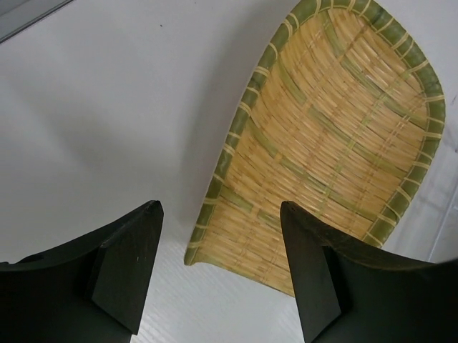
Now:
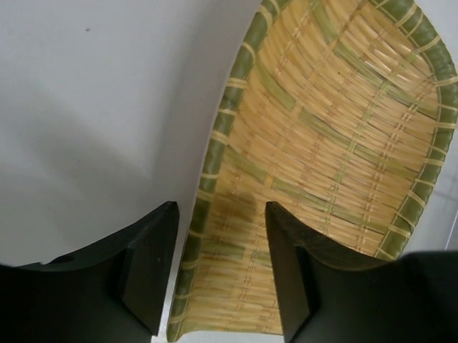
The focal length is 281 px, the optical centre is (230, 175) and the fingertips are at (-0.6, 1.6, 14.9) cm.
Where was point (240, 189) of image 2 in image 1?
[255, 156]
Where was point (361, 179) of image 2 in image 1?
[357, 172]
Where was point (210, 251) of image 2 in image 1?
[226, 197]
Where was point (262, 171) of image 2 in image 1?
[274, 148]
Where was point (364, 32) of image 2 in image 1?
[366, 51]
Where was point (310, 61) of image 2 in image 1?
[320, 68]
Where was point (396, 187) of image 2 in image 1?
[387, 183]
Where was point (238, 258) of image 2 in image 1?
[247, 212]
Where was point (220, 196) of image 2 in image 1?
[239, 155]
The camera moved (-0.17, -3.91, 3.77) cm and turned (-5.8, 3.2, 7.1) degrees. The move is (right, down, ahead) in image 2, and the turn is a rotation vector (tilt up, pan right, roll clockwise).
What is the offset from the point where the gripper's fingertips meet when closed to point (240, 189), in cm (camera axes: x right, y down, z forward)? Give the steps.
Match in image 1: (255, 156)
Lens distortion: small
With the camera's turn undone = (255, 156) rotated by (5.8, -3.2, -7.1) degrees = (235, 125)
Disparity in y = 125 − 189 = -64 px
Pixels from centre = 125 − 175 = -50 px
Depth = (focal length × move down − pixels from centre × move ahead) / disparity = (281 × (-3.91) − (-50) × 3.77) / (-64) = (-1098.71 − (-188.5)) / (-64) = -910.21 / (-64) = 14.2 cm
Right of the camera = (x − centre x) × depth / focal length = (240 − 230) × 14.2 / 281 = 0.5 cm
Down from the camera = (y − centre y) × depth / focal length = (189 − 175) × 14.2 / 281 = 0.7 cm
From the fingertips = (right, down, depth) − fingertips = (0.5, 0.7, 14.2) − (-0.6, 1.6, 14.9) = (1.1, -0.9, -0.7) cm
Between the fingers? maybe
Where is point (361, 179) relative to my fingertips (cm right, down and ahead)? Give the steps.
Match in image 1: (357, 172)
Lens distortion: small
With the camera's turn undone = (357, 172) rotated by (5.8, -3.2, -7.1) degrees = (337, 129)
Disparity in y = 129 − 179 = -50 px
Pixels from centre = 129 − 175 = -46 px
Depth = (focal length × move down − pixels from centre × move ahead) / disparity = (281 × (-3.91) − (-46) × 3.77) / (-50) = (-1098.71 − (-173.42)) / (-50) = -925.29 / (-50) = 18.5 cm
Right of the camera = (x − centre x) × depth / focal length = (361 − 230) × 18.5 / 281 = 8.6 cm
Down from the camera = (y − centre y) × depth / focal length = (179 − 175) × 18.5 / 281 = 0.3 cm
From the fingertips = (right, down, depth) − fingertips = (8.6, 0.3, 18.5) − (-0.6, 1.6, 14.9) = (9.2, -1.3, 3.6) cm
Between the fingers? no
